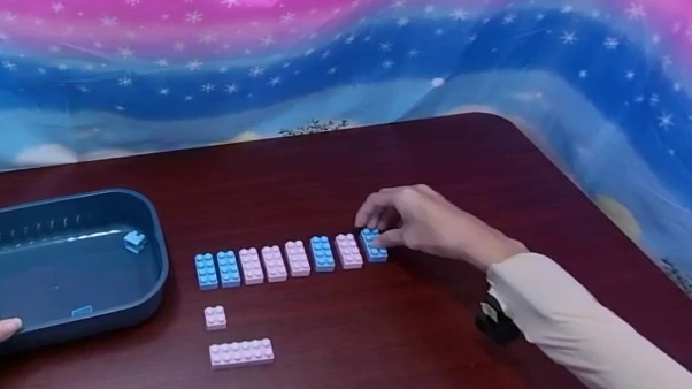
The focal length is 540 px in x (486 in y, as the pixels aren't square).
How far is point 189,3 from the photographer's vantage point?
470 mm

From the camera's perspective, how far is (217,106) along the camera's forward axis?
0.639 metres

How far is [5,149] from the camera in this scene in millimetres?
605

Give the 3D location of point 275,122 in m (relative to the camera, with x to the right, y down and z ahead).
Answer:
(-0.092, -0.107, 0.747)

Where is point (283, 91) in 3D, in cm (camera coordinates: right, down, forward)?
(-7.2, -14.0, 67.1)

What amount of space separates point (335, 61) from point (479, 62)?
211 mm

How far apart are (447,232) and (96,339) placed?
35.9 centimetres

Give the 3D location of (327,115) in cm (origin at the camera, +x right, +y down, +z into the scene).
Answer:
(-2.4, -12.2, 78.1)

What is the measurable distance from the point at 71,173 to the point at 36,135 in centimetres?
9.4

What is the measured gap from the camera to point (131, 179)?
0.696 meters

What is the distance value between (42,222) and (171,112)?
21.3 centimetres

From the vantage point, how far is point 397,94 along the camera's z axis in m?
0.790

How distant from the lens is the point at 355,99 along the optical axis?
77.8 centimetres

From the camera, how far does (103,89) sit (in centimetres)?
56.2

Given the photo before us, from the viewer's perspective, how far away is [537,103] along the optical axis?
2.804 feet

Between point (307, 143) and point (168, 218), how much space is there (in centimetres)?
27.6

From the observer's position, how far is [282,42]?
1.876 feet

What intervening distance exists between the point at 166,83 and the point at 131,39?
0.083 metres
